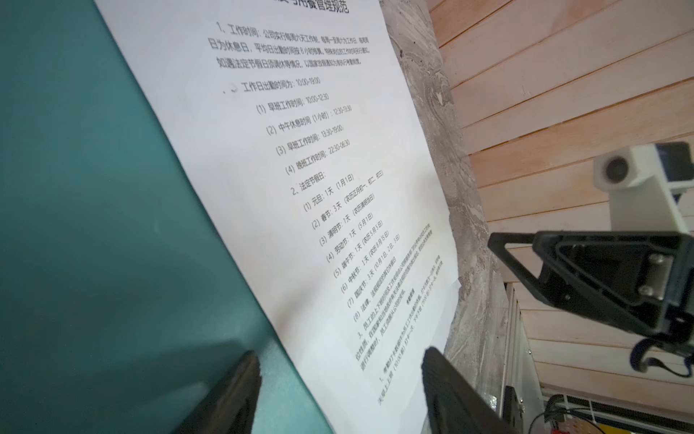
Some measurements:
**Note to self: check how much farther the surface at <295, 215> is from the camera than the teal folder located at <93, 225>. A rough figure will do.**
0.05m.

**From the camera, how far is the white sheet located at <300, 169>? A rough figure will do.**
0.13m.

**Give the depth of the surface at <561, 349> relative to the camera. A rough figure will do.**
0.53m.

**What distance separates the teal folder located at <93, 225> from the surface at <561, 349>? A rough figure will do.**
0.77m.

**What's the spatial distance between the surface at <295, 215> and the surface at <310, 49>? A rough figure will do.**
0.10m.

